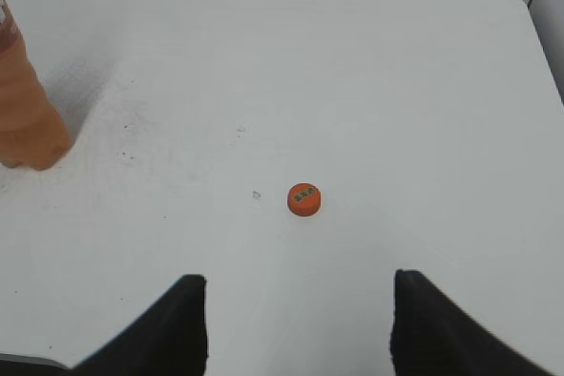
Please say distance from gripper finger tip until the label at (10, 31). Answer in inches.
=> about 13.3 inches
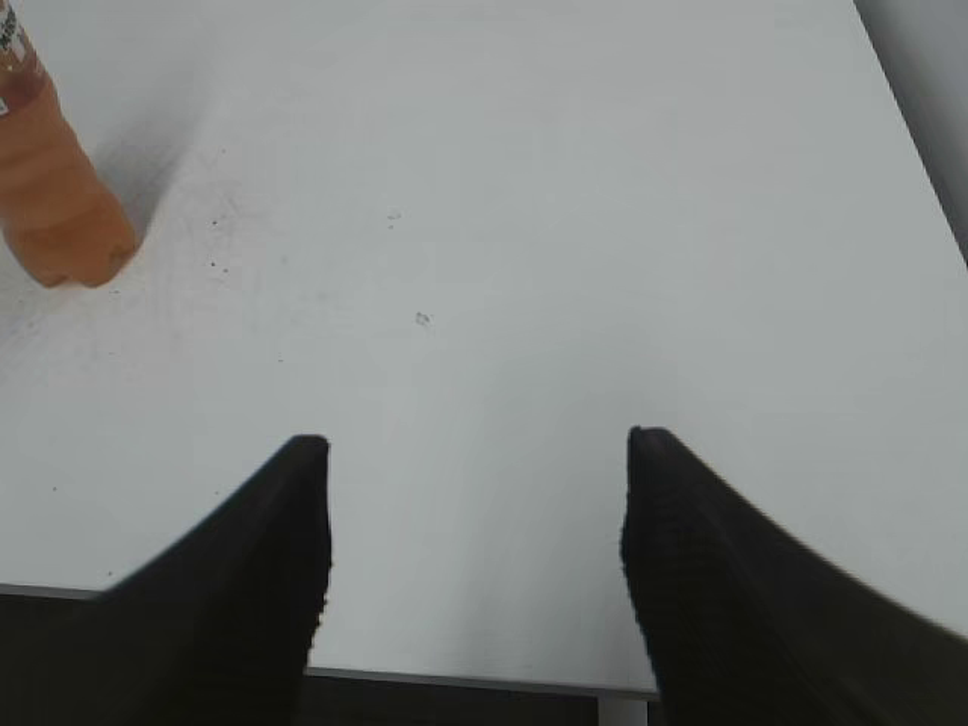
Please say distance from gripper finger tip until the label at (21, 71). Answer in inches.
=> about 13.3 inches
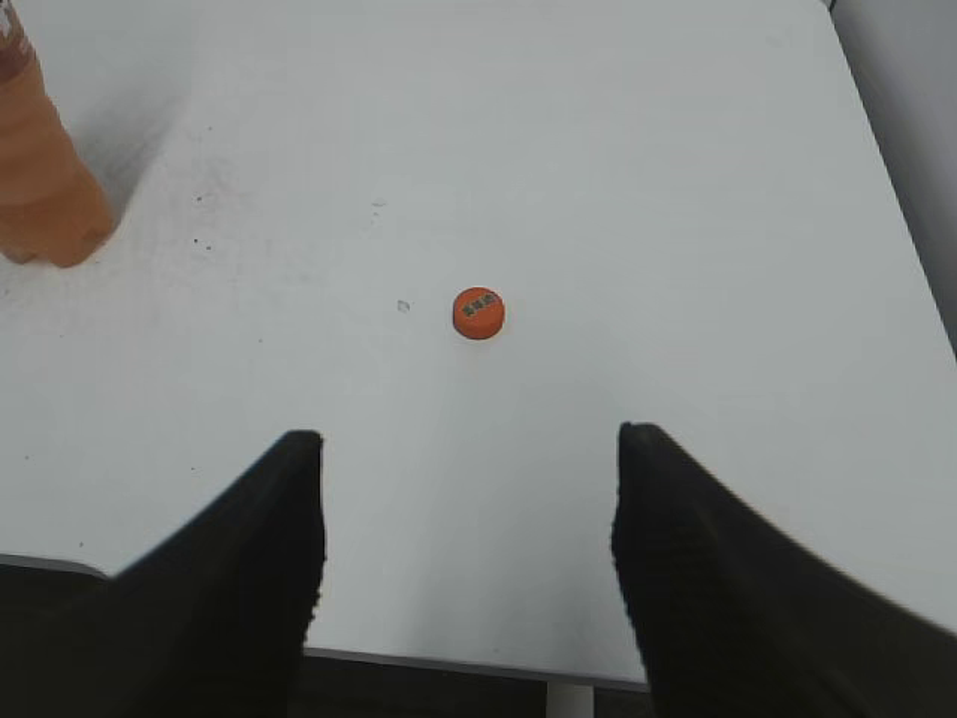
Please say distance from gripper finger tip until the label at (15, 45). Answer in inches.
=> about 13.3 inches
